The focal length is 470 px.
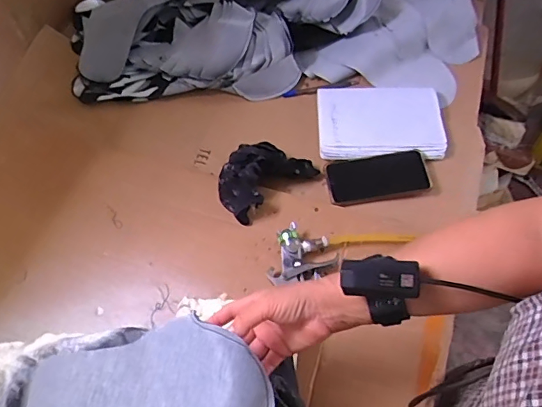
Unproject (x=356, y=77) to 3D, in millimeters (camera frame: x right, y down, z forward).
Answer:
(159, -234, 864)

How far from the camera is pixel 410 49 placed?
34.24 inches

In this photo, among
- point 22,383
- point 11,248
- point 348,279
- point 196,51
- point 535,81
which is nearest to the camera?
point 348,279

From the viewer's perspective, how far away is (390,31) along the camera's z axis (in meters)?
0.864

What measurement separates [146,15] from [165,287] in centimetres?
49.3

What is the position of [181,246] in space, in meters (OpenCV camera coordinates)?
(-0.134, 0.065, 0.700)

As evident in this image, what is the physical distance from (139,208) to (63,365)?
0.921ft

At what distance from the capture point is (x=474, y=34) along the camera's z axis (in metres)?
0.880

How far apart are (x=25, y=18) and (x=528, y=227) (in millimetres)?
899

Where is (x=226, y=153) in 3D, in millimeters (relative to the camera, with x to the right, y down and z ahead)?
(-75, -84, 788)

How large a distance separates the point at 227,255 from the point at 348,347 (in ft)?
0.704

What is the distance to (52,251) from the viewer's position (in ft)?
2.243

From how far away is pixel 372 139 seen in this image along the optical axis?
2.531ft

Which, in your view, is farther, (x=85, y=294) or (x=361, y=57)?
(x=361, y=57)

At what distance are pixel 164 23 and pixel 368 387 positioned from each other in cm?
73.0

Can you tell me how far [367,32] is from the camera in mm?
855

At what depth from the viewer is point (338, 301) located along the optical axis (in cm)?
47.4

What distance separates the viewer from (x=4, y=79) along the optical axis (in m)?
0.845

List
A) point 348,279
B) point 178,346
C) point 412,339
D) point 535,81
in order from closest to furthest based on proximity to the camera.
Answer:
point 348,279 → point 178,346 → point 412,339 → point 535,81

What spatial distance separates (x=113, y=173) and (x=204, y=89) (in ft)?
0.738

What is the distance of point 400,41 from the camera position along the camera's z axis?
34.00 inches

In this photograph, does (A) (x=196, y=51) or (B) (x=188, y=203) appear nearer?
(B) (x=188, y=203)
